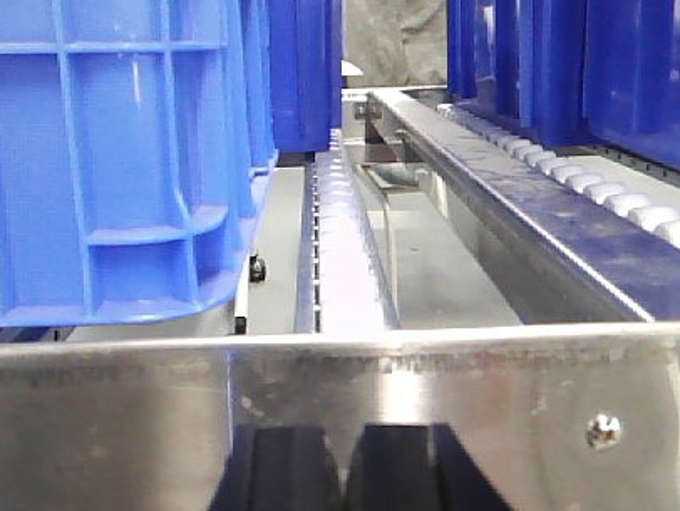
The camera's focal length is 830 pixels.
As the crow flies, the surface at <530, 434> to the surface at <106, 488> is 10.8 cm.
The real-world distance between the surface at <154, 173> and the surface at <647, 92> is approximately 41.8 cm.
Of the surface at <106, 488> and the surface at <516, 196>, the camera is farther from the surface at <516, 196>.
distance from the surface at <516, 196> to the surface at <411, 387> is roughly 28.2 cm
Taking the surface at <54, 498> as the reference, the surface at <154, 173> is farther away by 3.6 cm.
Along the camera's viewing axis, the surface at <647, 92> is 55.9 cm out.
